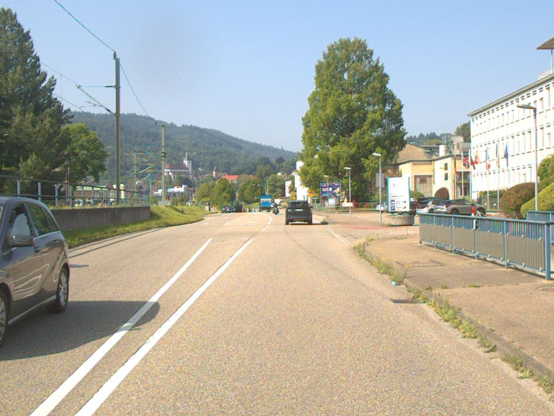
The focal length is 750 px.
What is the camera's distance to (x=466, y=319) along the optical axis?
31.4ft

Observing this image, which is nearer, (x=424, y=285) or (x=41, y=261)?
(x=41, y=261)

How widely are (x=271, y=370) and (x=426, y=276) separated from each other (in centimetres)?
833

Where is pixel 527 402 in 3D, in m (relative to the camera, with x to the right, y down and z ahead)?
(2.03, 1.50, 6.05)

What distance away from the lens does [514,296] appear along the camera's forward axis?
11504mm

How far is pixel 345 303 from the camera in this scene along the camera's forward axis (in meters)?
11.9

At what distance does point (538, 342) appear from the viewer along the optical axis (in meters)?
7.91

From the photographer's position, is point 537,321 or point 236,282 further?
point 236,282

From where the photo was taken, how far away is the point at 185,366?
7.32 metres

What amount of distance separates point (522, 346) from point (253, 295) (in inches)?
230

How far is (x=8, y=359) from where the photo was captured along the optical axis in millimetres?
7524

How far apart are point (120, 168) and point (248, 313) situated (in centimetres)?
3807

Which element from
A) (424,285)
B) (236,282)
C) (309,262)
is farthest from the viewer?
(309,262)

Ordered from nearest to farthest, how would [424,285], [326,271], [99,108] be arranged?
1. [424,285]
2. [326,271]
3. [99,108]

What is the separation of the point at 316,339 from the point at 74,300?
4.17 meters

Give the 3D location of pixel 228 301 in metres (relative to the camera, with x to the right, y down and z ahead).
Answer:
(-0.78, 1.43, 12.04)

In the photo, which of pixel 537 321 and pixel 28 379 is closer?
pixel 28 379

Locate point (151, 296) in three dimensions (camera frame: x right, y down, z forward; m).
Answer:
(-2.10, 1.41, 12.60)

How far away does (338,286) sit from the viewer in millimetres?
14562

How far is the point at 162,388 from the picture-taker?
6464mm

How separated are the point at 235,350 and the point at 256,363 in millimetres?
702

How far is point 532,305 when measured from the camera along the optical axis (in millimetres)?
10512

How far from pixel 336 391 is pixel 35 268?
4327mm
